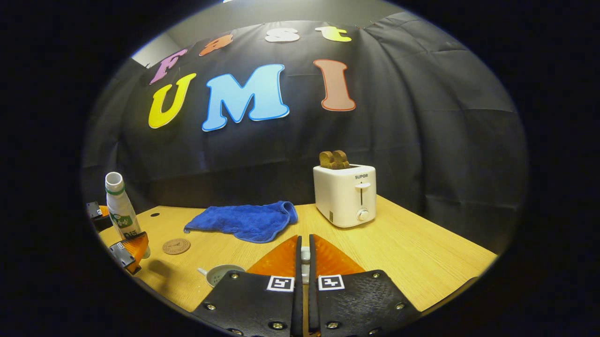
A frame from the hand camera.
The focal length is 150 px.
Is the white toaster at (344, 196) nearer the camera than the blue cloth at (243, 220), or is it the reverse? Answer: The white toaster
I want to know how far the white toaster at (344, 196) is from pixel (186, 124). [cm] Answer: ~71.1cm
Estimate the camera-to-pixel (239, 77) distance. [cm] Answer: ~50.6cm
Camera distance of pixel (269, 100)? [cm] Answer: ~54.1cm
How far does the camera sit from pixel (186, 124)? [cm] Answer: ~49.4cm
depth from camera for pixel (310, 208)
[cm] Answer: ~55.5cm
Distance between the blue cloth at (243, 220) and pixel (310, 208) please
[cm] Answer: ~25.4cm
